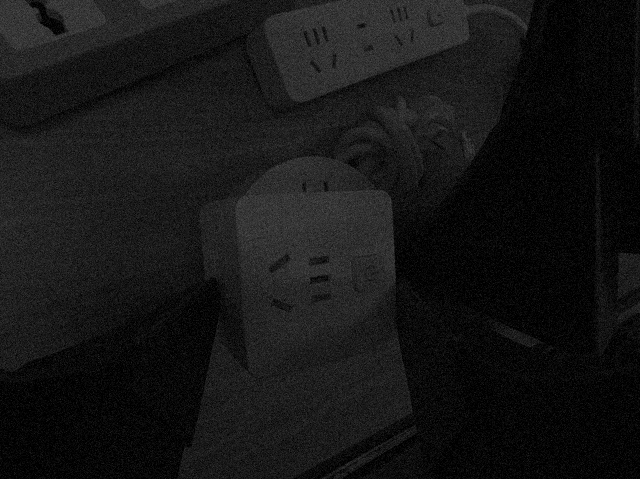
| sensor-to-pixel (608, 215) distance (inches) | 3.5 |
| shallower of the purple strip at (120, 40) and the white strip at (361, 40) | purple strip |
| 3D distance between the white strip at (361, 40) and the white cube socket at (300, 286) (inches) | 6.5 |
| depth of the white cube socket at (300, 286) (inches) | 5.0 |
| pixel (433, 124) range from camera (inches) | 10.1 |
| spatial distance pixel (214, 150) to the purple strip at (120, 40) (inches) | 2.6 |
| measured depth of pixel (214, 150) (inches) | 8.0 |
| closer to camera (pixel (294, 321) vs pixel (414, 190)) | pixel (294, 321) |
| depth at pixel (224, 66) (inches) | 8.2 |
